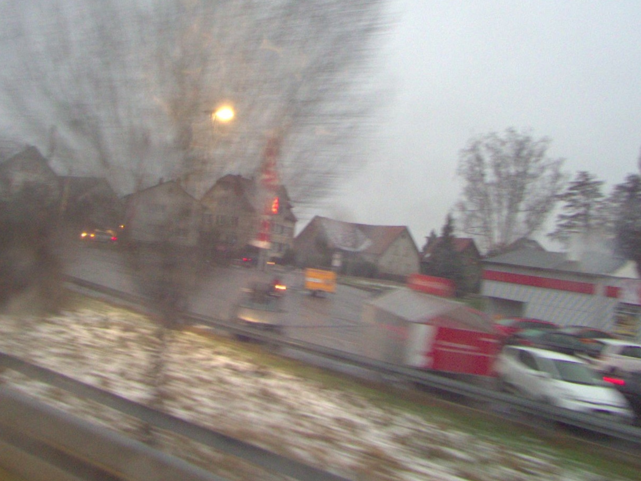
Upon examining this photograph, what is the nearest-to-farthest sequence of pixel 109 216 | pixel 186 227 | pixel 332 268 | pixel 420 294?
pixel 109 216 < pixel 186 227 < pixel 420 294 < pixel 332 268

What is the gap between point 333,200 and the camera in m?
7.06

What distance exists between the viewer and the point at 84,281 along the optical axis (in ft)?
72.5

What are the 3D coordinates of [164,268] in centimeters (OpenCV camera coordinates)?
(-192, 33, 623)

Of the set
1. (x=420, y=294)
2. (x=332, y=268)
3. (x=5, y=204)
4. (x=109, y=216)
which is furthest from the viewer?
(x=332, y=268)

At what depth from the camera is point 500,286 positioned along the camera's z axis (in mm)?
39726

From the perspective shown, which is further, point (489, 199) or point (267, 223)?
point (489, 199)

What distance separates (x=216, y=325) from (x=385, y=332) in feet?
20.4

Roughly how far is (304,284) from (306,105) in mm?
33819

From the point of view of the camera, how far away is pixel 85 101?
482cm

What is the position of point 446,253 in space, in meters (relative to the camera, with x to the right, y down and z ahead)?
(13.76, 1.33, 59.28)

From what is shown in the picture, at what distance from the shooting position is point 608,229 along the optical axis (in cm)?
7133

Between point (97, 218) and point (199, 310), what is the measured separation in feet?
5.70

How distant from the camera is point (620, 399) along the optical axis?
13.3m

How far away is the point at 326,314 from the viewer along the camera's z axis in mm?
38291

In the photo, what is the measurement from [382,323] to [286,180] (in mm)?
11633

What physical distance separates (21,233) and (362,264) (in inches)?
2581

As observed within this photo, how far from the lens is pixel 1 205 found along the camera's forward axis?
18319 mm

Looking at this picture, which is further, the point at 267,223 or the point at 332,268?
the point at 332,268

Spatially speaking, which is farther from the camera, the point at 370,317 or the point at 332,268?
the point at 332,268

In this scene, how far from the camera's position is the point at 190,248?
6.22m

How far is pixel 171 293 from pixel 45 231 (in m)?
15.6

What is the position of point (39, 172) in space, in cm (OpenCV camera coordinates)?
(-303, -71, 534)
